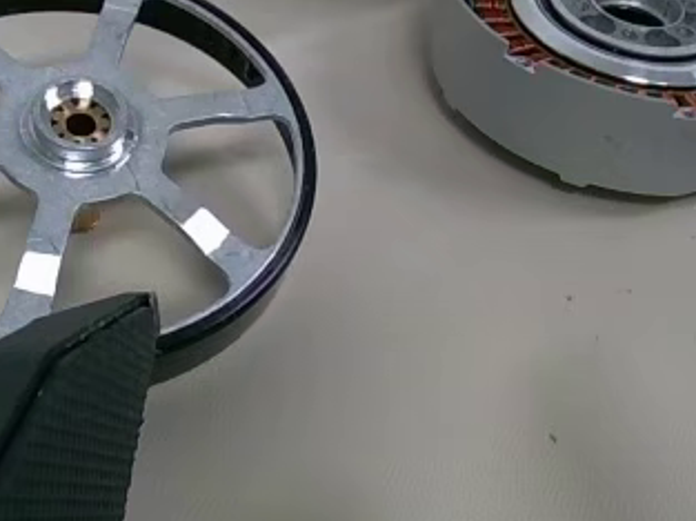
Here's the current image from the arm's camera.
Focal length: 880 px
Q: How far is the shiny silver wheel at (54, 190) from me, looking through this camera?
(a) 0.038m
(b) 0.073m
(c) 0.140m
(d) 0.269m
A: c
Q: How far is the rotor at (78, 128) from me, looking through this camera?
(a) 0.149m
(b) 0.034m
(c) 0.071m
A: a
Q: How far is the surface at (207, 192) from me, looking through this camera?
(a) 0.368m
(b) 0.176m
A: b
Q: How far is the surface at (523, 493) from me, looking through this camera?
(a) 0.065m
(b) 0.138m
(c) 0.030m
(d) 0.014m
A: b
Q: How far is the surface at (472, 38) from me, looking through this camera?
(a) 0.658m
(b) 0.346m
(c) 0.182m
A: c
